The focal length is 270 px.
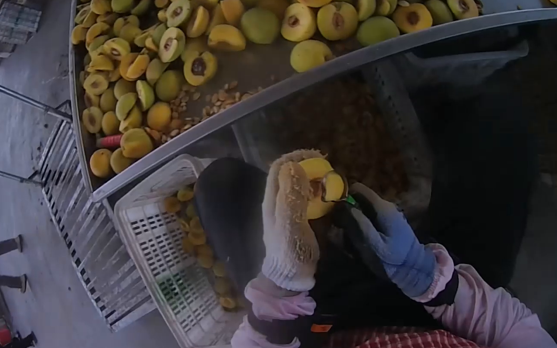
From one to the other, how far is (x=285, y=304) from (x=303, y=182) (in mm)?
136

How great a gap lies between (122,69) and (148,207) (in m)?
0.496

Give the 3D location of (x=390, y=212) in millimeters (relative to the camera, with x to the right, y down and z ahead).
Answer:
(116, 38, 255)

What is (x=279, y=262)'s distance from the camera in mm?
255

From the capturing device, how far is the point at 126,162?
44.0 centimetres

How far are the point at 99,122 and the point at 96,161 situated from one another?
0.093 m

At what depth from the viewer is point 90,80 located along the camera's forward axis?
0.446 m

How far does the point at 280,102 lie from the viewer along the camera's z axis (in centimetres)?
81.2

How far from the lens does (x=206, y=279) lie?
2.984ft

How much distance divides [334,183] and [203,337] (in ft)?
2.413

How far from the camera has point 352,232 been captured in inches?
10.00

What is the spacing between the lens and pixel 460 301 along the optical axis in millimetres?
224

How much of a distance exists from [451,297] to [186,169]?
0.649 meters

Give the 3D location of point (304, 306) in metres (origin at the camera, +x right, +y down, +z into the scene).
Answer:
(0.031, 0.150, 0.276)

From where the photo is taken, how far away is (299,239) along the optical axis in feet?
0.791

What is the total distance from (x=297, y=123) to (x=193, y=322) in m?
0.710

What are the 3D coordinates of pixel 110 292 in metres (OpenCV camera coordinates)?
(-0.703, 0.483, 0.869)

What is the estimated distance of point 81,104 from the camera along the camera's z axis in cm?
47.6
